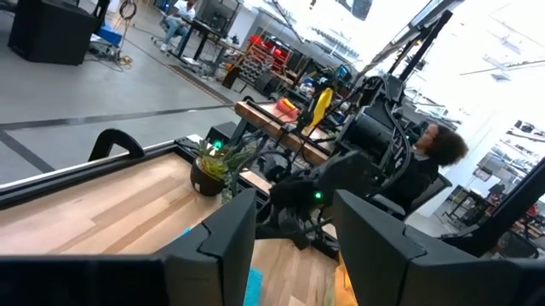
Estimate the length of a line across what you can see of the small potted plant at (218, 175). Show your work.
Real span: about 11.4 cm
Edge pixels: (214, 195), (224, 147)
Span in the image = sqrt((224 - 214)^2 + (195 - 147)^2) = 49 px
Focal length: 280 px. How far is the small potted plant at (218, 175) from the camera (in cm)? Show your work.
Depth = focal length * real span / span in the image = 280 * 11.4 / 49 = 65.1 cm
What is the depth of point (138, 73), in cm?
392.7
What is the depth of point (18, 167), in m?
1.505
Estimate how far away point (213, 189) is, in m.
0.617
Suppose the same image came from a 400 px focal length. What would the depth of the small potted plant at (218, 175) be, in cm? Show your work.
Depth = focal length * real span / span in the image = 400 * 11.4 / 49 = 93.1 cm
